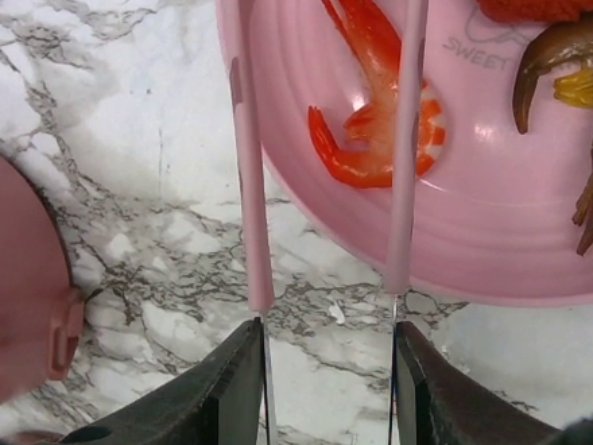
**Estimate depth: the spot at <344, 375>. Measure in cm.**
22.0 centimetres

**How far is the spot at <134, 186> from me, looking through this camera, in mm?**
252 millimetres

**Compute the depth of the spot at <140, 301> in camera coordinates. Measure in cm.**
26.0 centimetres

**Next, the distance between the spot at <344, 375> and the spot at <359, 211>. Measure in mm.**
75 millimetres

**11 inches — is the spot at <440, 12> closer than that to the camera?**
yes

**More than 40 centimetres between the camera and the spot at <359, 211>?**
no

